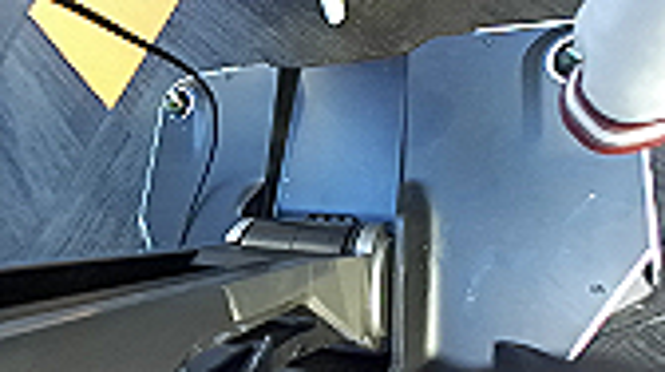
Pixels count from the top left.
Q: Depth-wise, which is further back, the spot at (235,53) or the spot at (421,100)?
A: The spot at (235,53) is further.
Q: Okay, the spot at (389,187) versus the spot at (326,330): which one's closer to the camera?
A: That would be the spot at (326,330).
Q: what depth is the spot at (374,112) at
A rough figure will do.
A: Estimated at 48 cm.
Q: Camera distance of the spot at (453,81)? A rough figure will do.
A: 41 cm, roughly.
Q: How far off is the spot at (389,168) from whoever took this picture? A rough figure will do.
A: I'd say 45 cm.
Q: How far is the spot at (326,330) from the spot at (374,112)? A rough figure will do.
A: Roughly 30 cm.
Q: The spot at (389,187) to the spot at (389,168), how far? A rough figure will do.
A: About 3 cm, straight-line.
